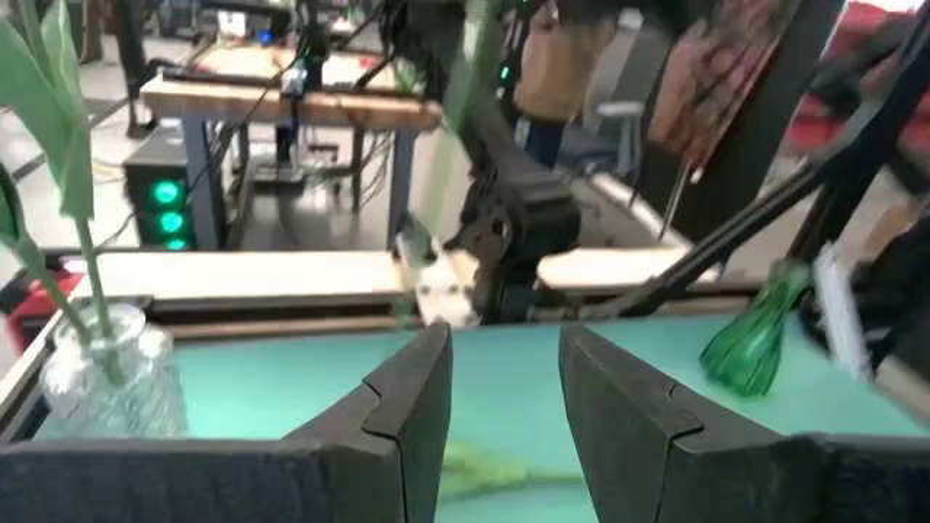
1. Does the TCP fall short of the green stem at column 92, row 256 after 70 mm along its heading? (Y/N)
Y
2. Operator question: is the green stem at column 92, row 256 to the gripper's left in this view? (Y/N)
Y
